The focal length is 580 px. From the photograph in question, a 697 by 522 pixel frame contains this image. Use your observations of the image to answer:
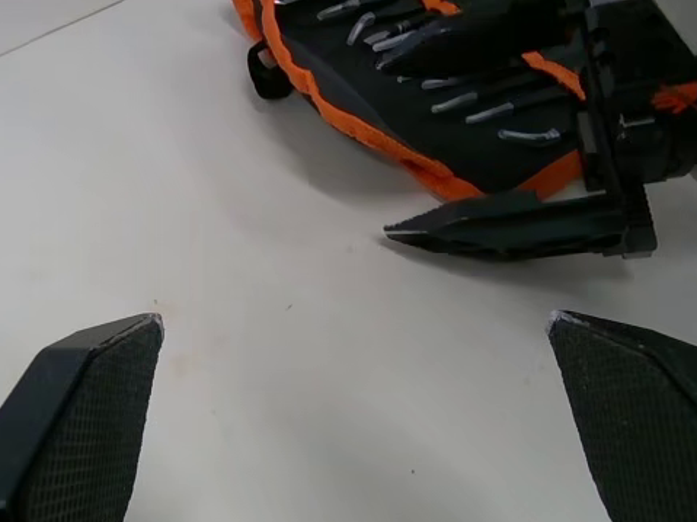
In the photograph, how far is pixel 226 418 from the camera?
151 millimetres

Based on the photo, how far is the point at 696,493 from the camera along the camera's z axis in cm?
6.7

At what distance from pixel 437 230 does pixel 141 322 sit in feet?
0.402

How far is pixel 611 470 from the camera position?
3.34 inches

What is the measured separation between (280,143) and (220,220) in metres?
0.047

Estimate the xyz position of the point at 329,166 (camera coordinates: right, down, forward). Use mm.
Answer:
(-8, -36, 219)

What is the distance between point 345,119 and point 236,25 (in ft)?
0.361

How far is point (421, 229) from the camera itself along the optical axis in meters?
0.195

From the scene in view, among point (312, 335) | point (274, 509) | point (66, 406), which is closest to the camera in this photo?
point (66, 406)

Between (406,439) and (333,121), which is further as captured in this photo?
(333,121)

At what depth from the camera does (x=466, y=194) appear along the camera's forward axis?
0.214 m

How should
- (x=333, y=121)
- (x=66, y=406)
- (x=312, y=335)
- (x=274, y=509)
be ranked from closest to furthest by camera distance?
(x=66, y=406)
(x=274, y=509)
(x=312, y=335)
(x=333, y=121)

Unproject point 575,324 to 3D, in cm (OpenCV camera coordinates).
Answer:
(3.7, 1.0, 9.5)

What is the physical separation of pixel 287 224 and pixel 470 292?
6.6cm

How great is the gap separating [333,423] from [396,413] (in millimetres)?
17

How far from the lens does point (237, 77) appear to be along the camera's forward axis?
0.256 meters

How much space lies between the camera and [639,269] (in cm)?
19.0

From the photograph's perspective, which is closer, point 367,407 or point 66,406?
point 66,406

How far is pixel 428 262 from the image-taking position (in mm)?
191

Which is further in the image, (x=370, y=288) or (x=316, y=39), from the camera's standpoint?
(x=316, y=39)

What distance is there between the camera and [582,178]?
0.708 feet

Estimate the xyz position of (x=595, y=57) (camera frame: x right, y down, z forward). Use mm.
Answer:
(79, -66, 188)

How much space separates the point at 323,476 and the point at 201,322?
0.196ft
